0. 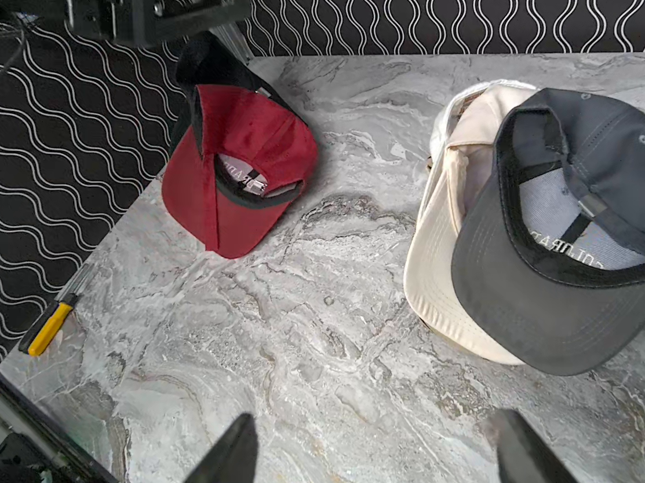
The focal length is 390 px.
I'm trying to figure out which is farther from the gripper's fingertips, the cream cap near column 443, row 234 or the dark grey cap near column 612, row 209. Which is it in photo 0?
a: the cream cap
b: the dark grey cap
b
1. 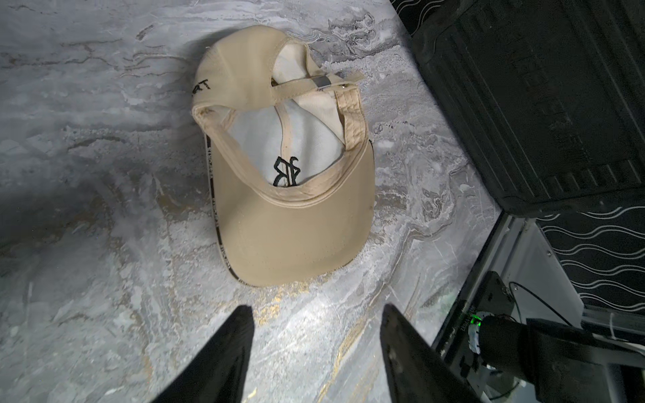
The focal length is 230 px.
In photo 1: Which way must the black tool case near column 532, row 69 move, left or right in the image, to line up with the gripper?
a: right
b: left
b
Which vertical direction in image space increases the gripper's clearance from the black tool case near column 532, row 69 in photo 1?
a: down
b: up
a
